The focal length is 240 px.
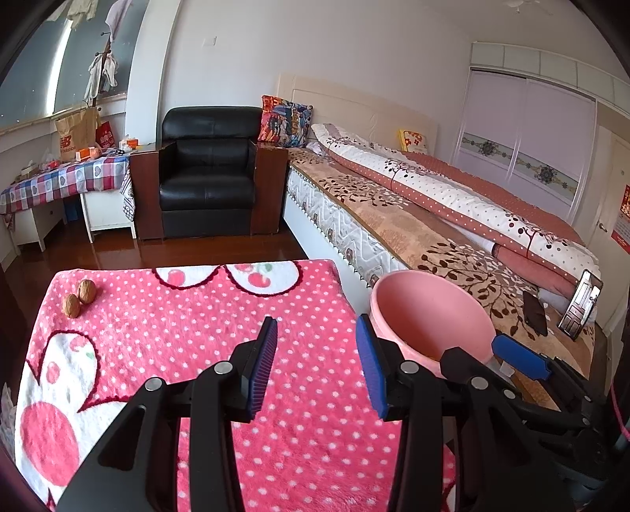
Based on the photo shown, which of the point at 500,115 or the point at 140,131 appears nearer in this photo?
the point at 140,131

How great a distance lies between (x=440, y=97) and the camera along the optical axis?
2019mm

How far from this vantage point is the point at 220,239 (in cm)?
137.1

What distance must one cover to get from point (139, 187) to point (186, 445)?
1.33 metres

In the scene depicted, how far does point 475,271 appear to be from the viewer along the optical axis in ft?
1.61

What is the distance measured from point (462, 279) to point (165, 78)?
217.5 cm

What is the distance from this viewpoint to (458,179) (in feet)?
4.56

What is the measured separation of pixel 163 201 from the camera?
1101 mm

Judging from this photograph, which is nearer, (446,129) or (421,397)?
(421,397)

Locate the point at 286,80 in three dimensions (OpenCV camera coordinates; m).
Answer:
(-0.232, -1.370, 1.482)

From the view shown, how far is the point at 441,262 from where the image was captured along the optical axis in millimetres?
524

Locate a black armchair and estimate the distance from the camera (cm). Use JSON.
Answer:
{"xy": [207, 181], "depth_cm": 120.9}

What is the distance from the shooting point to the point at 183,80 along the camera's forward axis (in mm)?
1259

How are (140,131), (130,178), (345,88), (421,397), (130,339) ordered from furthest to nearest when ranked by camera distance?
(345,88) > (140,131) > (130,178) > (130,339) > (421,397)

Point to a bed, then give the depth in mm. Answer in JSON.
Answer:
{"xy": [433, 221], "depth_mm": 733}

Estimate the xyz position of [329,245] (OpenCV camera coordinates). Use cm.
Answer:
(5.4, -5.6, 96.5)

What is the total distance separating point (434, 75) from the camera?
1.84m

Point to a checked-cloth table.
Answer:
(63,181)

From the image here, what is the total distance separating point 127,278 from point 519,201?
1.94 meters

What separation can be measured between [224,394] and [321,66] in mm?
2198
